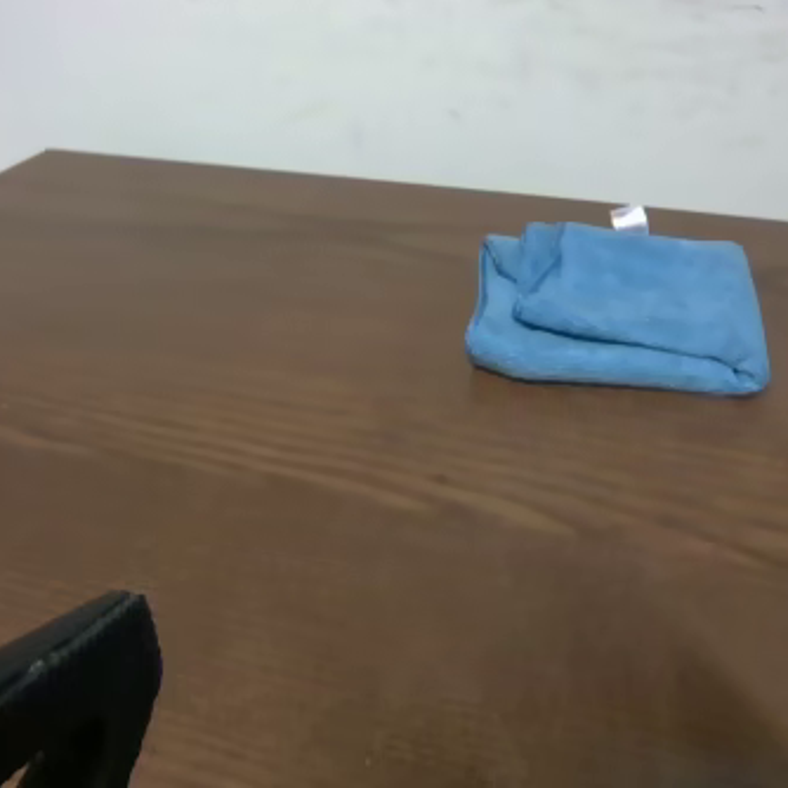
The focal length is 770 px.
- If I wanted my jaws lined up with the folded blue cloth near x=621, y=312, how far would I slide sideways? I need it in inches.
- That's 2.5 inches right.
- Report the distance the folded blue cloth near x=621, y=312 lies ahead of the fingertips along the gripper's heading. I need it in inches.
- The folded blue cloth near x=621, y=312: 12.4 inches.
